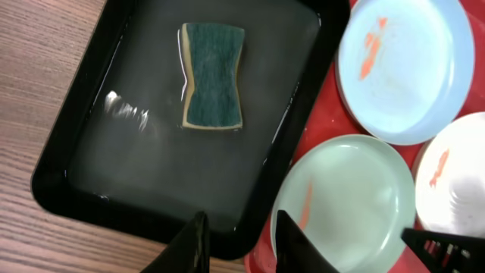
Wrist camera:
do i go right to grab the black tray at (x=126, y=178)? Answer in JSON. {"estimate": false}
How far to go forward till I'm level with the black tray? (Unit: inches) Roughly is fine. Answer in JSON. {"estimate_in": 5}
